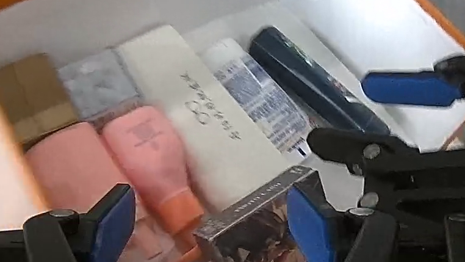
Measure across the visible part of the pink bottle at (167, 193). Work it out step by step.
Physical size ≈ 10.1 cm
Endpoints: (130, 113), (198, 258)
Apparent size = √((198 − 130)² + (258 − 113)²) = 160 px
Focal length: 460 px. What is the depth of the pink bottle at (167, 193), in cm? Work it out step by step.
Distance from the camera = focal length × physical size / apparent size = 460 × 10.1 / 160 = 29.0 cm
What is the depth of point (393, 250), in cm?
8.3
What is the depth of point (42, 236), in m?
0.091
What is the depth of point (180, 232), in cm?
27.6
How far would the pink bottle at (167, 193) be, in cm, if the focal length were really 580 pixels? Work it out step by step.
Distance from the camera = focal length × physical size / apparent size = 580 × 10.1 / 160 = 36.6 cm
